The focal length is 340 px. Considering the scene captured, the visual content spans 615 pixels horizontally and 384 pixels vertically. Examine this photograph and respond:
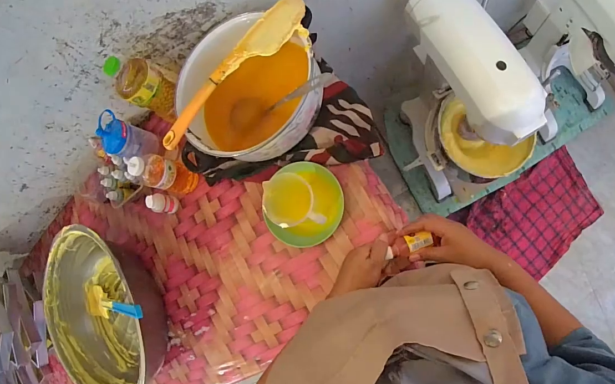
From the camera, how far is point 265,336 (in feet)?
1.94

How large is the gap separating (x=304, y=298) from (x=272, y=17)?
478mm

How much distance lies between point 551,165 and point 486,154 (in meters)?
0.52

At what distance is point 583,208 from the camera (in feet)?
3.41

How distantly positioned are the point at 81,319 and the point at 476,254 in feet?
3.04

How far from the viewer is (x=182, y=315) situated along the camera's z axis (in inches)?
25.62

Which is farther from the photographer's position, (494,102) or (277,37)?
(494,102)

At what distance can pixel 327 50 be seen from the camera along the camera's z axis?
2.746 ft

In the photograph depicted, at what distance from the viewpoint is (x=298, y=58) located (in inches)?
24.18

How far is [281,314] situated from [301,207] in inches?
8.55

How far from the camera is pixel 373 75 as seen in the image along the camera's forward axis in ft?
3.54

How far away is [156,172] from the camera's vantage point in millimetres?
560

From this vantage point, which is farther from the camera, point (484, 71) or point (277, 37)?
point (484, 71)

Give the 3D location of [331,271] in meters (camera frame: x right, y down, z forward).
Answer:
(0.039, 0.135, 0.568)

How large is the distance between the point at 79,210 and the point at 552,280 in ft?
5.35

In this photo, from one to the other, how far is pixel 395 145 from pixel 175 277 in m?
0.93

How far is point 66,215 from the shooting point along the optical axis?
32.27 inches

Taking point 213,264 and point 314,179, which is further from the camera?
point 213,264

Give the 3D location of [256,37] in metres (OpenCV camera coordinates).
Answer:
(-0.092, -0.249, 0.510)

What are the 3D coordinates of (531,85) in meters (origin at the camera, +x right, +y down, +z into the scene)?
(0.438, -0.220, 0.547)

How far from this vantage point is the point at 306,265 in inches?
22.93
